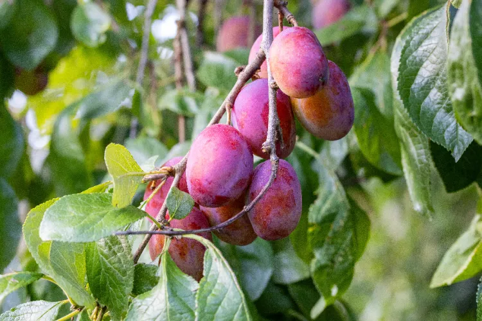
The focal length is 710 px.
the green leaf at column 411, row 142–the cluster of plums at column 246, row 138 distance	11.3 centimeters.
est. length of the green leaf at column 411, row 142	10.5 centimeters.
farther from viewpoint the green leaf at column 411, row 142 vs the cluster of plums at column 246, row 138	The green leaf.
